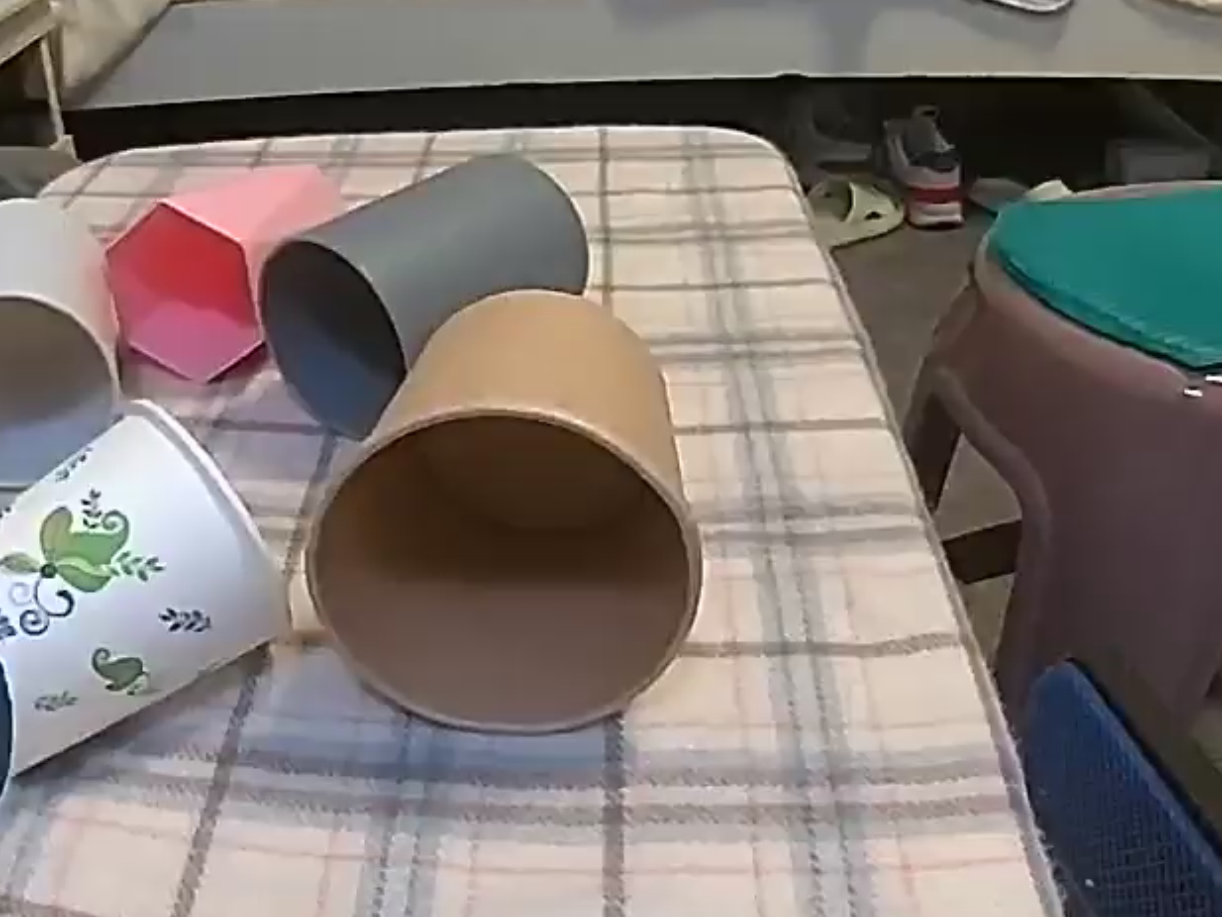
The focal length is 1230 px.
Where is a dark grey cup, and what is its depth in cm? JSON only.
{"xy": [416, 282], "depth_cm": 37.6}
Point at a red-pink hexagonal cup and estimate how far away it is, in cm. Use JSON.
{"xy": [208, 282], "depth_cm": 42.3}
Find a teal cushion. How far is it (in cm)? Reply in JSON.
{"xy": [1219, 351], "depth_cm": 49.8}
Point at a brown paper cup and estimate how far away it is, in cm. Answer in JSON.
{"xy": [506, 529], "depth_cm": 33.8}
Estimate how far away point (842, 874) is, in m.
0.234
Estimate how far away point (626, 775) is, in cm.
26.6
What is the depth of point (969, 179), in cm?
177.2
